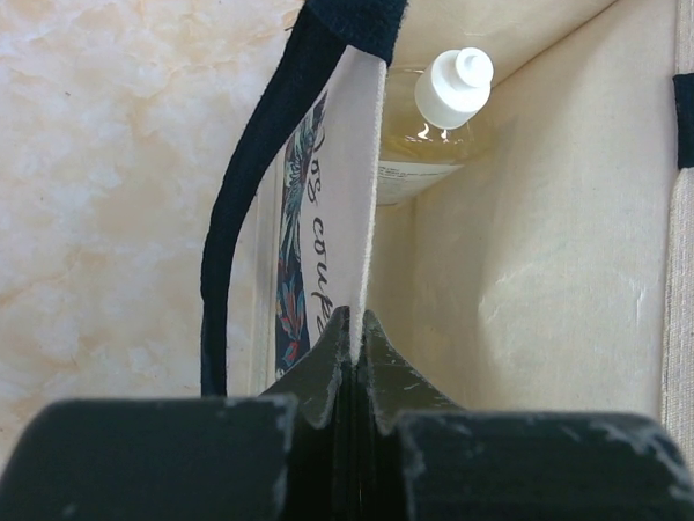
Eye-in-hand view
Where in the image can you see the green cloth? I don't see the green cloth anywhere in the frame.
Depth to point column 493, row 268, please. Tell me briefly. Roughly 22.9 cm from the viewpoint.
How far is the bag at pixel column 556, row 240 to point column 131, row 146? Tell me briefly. About 29.2 cm.
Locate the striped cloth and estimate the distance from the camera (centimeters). I can't find the striped cloth in this picture.
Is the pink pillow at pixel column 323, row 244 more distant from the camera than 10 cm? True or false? I can't find the pink pillow in this picture.
